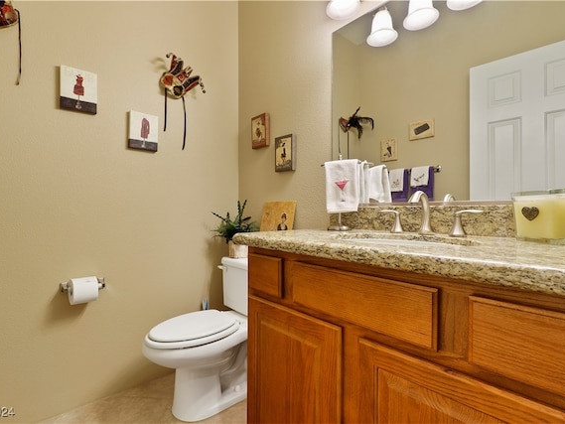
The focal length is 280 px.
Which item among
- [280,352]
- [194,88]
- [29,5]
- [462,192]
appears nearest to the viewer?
[280,352]

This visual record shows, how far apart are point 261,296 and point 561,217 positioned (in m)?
0.86

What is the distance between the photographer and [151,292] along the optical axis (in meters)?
1.62

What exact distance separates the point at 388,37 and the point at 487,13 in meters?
0.36

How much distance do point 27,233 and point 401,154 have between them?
66.9 inches

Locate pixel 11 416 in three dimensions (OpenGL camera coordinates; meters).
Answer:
(-1.20, -0.91, -1.23)

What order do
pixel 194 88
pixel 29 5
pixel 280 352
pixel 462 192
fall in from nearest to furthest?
1. pixel 280 352
2. pixel 462 192
3. pixel 29 5
4. pixel 194 88

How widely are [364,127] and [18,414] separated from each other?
6.73 feet

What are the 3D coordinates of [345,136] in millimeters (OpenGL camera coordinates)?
(310, 376, -1422)

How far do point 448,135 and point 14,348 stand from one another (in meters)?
2.04

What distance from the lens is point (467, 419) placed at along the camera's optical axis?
52 centimetres

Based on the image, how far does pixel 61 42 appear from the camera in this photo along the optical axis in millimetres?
1335

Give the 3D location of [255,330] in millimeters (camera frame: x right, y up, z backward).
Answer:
(-91, -398, -953)

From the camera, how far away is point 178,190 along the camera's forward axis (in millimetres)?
1722

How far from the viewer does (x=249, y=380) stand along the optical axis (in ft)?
3.20

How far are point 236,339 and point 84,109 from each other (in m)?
1.34

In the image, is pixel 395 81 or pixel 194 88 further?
pixel 194 88

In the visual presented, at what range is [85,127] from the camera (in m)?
1.40

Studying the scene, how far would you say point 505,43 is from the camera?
986mm

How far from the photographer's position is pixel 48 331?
131 cm

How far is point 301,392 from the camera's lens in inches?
31.5

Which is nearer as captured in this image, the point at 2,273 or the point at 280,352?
the point at 280,352

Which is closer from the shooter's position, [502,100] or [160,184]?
[502,100]
